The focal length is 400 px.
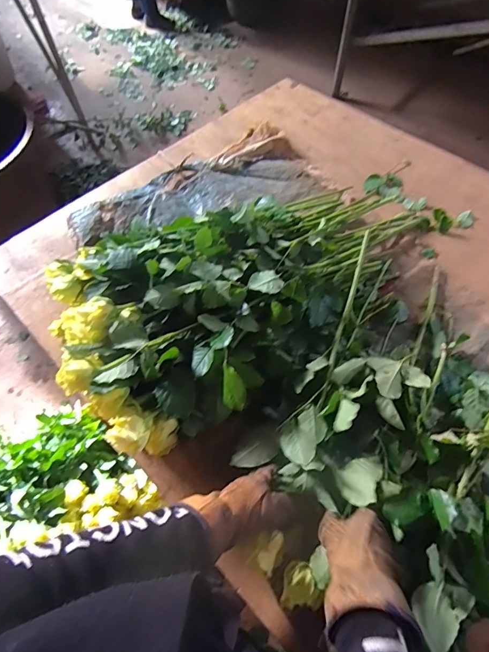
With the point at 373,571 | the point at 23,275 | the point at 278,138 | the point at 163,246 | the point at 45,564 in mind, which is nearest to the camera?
the point at 45,564

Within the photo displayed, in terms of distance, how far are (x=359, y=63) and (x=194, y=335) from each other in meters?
2.22

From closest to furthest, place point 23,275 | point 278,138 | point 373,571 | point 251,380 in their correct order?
point 373,571 → point 251,380 → point 23,275 → point 278,138

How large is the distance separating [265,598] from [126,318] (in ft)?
1.31

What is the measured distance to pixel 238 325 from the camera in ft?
1.88

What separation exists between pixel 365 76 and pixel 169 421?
7.668 feet

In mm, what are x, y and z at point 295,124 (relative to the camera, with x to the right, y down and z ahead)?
(123, -491, 951)

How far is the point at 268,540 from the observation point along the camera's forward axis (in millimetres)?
452

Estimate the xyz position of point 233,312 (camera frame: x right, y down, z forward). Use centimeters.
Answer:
(-1.5, -2.0, 57.4)

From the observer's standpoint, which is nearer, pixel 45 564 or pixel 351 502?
pixel 45 564

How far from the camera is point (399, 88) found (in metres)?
2.25

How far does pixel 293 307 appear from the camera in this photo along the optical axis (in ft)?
1.91

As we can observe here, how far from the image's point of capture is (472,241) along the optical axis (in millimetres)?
762

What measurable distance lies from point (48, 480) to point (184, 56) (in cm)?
251.5

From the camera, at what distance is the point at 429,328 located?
659 mm

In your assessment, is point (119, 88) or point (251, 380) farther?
point (119, 88)

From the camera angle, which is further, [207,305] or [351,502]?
[207,305]

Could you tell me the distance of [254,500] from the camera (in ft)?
1.47

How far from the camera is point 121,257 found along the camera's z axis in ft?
1.90

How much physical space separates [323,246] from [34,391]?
4.401 ft

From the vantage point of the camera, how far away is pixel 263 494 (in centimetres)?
45.7

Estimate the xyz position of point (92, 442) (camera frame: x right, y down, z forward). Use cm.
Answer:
(-39.2, 29.7, 102.7)

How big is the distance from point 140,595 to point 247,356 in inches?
12.44
